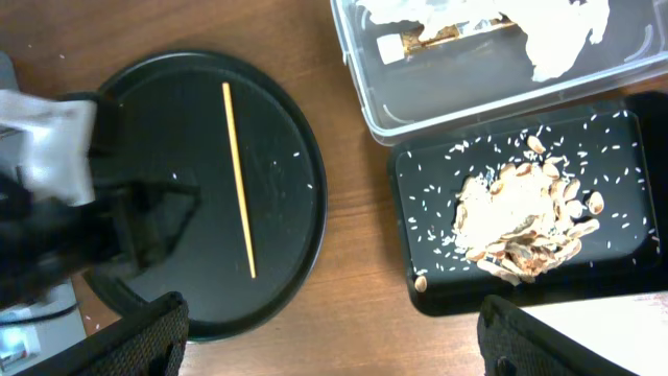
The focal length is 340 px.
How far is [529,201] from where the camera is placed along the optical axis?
0.359m

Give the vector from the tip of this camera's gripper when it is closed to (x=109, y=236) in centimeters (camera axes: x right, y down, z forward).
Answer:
(-15.9, 0.0, 14.7)

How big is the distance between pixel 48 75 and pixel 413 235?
54.2 centimetres

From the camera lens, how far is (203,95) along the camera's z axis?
1.394 feet

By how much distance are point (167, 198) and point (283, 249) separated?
168mm

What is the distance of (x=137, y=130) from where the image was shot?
443 millimetres

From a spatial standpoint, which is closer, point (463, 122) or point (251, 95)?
point (463, 122)

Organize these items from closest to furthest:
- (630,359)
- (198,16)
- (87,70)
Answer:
(630,359), (198,16), (87,70)

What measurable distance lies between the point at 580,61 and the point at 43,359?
70.9 cm

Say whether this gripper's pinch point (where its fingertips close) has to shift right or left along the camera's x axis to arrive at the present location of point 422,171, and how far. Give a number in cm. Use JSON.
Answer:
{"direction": "right", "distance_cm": 10.3}

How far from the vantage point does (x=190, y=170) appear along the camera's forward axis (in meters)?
0.432

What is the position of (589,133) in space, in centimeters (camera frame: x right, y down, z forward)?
(27.0, -5.7, 35.1)

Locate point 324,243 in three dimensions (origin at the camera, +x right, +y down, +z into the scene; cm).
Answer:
(-0.8, 6.7, 40.7)

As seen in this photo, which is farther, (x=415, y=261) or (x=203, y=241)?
(x=203, y=241)

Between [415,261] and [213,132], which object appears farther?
[213,132]

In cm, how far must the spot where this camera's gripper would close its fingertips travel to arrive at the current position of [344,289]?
32.3

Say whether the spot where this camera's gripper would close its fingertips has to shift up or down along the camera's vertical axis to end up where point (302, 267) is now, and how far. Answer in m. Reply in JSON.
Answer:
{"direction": "down", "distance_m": 0.061}

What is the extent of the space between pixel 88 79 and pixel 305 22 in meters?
0.311

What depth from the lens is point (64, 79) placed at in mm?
468

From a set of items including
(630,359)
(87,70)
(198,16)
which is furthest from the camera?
(87,70)

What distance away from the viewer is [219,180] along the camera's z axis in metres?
0.425

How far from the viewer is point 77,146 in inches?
8.92

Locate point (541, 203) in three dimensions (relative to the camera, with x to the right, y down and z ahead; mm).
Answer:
(223, 16, 357)

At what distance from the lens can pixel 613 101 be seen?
346mm

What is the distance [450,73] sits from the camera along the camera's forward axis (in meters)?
0.372

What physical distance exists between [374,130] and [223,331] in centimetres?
31.8

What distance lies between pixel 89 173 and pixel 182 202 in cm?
20.5
